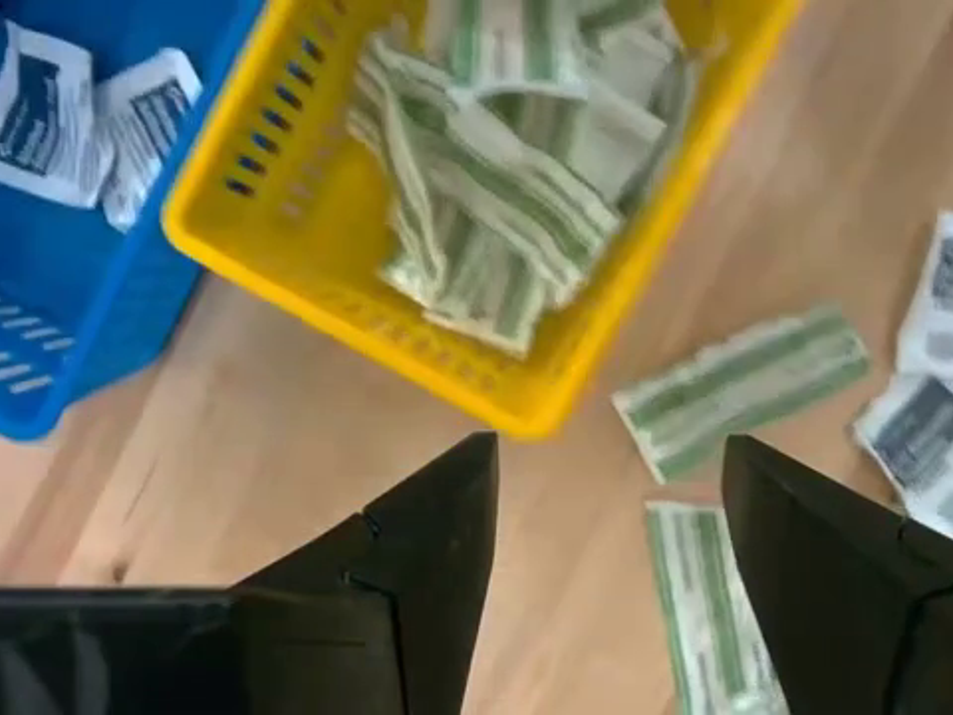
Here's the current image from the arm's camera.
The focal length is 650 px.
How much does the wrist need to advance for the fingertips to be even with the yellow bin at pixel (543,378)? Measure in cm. 7.2 cm
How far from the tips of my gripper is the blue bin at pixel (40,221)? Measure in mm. 220 mm
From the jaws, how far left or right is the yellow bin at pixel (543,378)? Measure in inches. left by 0.6 in
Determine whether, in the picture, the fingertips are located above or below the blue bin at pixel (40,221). below
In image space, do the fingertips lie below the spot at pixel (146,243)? yes
